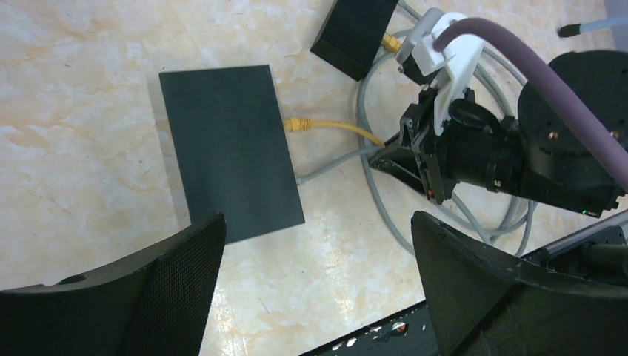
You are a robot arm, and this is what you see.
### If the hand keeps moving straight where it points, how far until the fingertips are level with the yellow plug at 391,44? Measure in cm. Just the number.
28.9

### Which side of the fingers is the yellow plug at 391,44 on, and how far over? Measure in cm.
8.6 right

